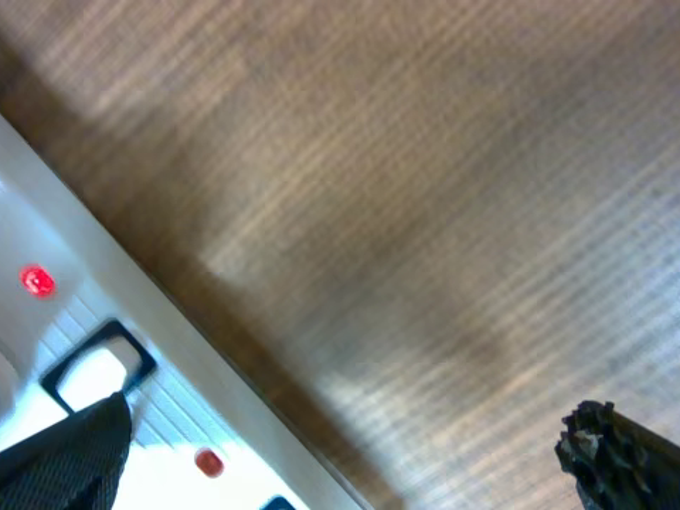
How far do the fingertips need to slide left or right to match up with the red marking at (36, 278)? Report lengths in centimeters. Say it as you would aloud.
left by seven centimetres
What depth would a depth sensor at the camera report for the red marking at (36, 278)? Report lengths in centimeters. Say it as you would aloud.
ten centimetres
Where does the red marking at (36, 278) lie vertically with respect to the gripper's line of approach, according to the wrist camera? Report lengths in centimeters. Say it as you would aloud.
up by three centimetres
